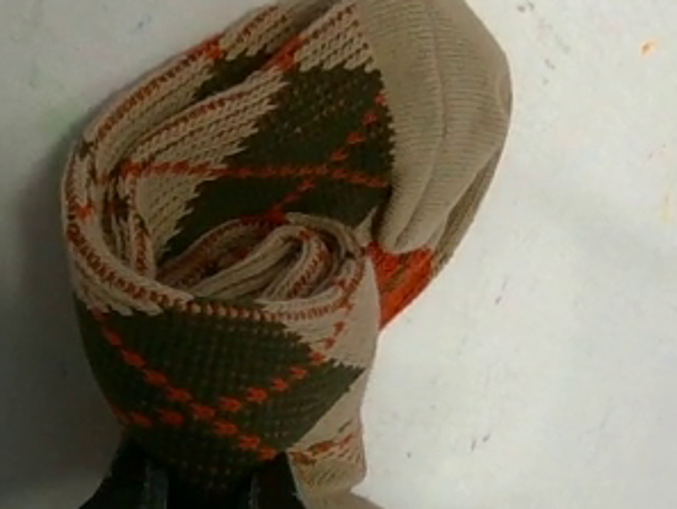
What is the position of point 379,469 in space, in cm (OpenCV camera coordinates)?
(1.1, 5.8, 24.1)

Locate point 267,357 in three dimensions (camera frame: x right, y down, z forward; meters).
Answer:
(-0.010, 0.014, 0.119)

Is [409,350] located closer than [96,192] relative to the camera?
No

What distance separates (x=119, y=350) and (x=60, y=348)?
3.4 cm

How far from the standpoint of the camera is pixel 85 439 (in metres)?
0.159

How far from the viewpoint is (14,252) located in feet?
0.438

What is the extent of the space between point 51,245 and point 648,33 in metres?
0.175

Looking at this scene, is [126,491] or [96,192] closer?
[126,491]

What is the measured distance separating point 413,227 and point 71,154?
0.062 meters

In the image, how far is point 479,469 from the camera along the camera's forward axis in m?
0.288

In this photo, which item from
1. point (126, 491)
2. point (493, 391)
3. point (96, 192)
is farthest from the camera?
point (493, 391)

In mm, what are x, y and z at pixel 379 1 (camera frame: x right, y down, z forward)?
(6, -40, 149)

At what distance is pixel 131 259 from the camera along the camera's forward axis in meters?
0.126

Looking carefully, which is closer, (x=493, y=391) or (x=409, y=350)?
(x=409, y=350)

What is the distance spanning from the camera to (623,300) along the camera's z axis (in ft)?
1.023

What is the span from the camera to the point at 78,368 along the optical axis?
0.152m

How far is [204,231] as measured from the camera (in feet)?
0.462

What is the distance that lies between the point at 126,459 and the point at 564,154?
159 millimetres

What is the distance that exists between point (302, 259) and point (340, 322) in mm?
15

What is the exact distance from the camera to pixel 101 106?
13.5 cm

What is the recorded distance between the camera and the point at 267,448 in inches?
4.88

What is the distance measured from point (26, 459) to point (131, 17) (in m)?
0.077

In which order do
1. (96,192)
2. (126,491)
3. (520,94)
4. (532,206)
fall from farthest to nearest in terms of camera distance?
(532,206) > (520,94) > (96,192) > (126,491)
